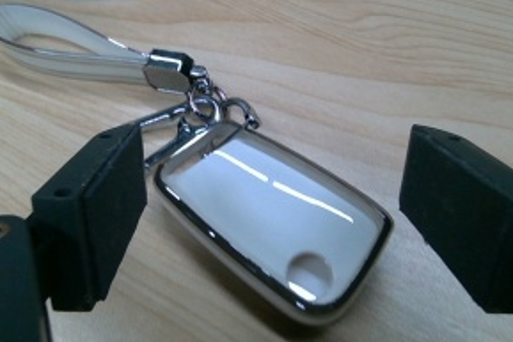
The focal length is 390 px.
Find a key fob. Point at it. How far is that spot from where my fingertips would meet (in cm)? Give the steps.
Where the fingertips would meet: pixel (273, 158), depth ≈ 11.2 cm
Key fob: pixel (292, 227), depth ≈ 10.8 cm
Ahead = object depth - fingertip depth = 10.8 - 11.2 = -0.4 cm
Right of the fingertips ≈ 0.5 cm
Down from the fingertips ≈ 1.9 cm
Straight-line distance = √(ahead² + right² + down²) = √((-0.4)² + 0.5² + 1.9²) = 2.0 cm
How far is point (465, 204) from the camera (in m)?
0.075
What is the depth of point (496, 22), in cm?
17.1
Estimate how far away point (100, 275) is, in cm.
6.9
